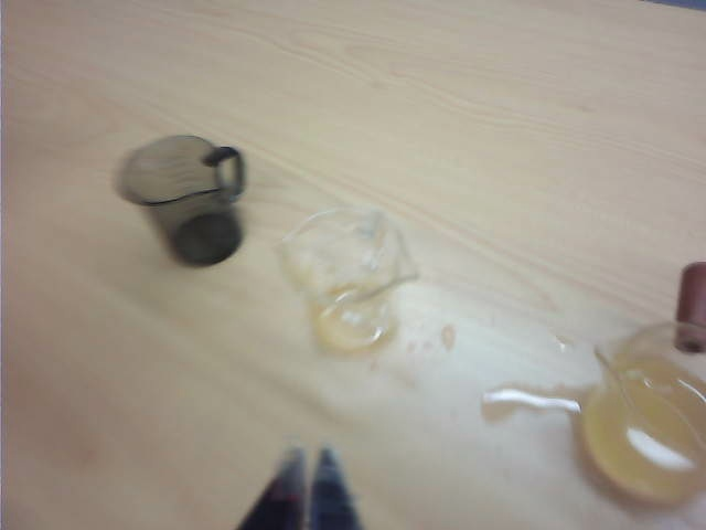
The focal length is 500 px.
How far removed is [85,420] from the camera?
0.888 ft

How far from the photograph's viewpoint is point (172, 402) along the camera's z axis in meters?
0.273

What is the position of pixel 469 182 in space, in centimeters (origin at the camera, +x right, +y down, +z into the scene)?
(7.8, -5.7, 35.6)

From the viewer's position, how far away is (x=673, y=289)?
0.293 m

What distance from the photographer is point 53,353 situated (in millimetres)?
296

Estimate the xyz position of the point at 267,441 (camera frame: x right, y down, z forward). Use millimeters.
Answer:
(-47, 91, 258)

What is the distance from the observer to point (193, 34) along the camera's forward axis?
50.4cm

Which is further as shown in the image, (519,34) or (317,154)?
(519,34)

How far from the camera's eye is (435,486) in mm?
240

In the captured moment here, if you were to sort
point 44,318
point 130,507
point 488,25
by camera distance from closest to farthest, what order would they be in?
point 130,507 < point 44,318 < point 488,25

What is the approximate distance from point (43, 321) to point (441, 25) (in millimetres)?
416

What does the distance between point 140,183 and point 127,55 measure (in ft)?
0.889

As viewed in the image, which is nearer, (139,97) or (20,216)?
(20,216)

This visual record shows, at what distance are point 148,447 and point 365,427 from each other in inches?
4.42

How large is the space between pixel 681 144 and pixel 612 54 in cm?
11.9

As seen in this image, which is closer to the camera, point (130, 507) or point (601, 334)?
point (130, 507)

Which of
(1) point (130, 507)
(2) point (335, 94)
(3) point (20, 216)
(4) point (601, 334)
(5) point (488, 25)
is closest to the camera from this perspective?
(1) point (130, 507)

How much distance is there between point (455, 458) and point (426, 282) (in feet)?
0.343

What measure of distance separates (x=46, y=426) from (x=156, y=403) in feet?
0.192

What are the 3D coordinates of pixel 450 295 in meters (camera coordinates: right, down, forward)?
(0.055, 0.019, 0.301)

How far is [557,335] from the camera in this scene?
28.2 cm

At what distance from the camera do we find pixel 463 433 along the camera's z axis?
25.3 centimetres

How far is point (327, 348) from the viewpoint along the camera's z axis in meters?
0.286
